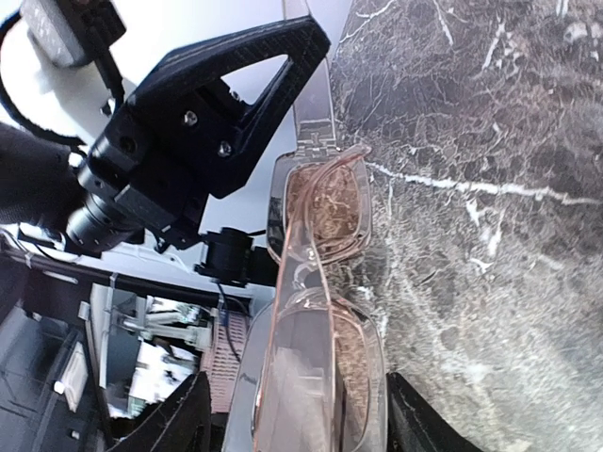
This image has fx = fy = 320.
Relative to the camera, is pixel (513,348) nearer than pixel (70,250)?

yes

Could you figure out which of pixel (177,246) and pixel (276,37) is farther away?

pixel (177,246)

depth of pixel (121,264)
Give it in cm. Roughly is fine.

71 centimetres

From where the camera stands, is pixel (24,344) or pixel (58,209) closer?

pixel (58,209)

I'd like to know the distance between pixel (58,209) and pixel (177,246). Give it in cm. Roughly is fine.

9 centimetres

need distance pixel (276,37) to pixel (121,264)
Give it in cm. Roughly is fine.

75 centimetres

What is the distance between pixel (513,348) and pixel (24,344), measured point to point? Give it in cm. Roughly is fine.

445 centimetres

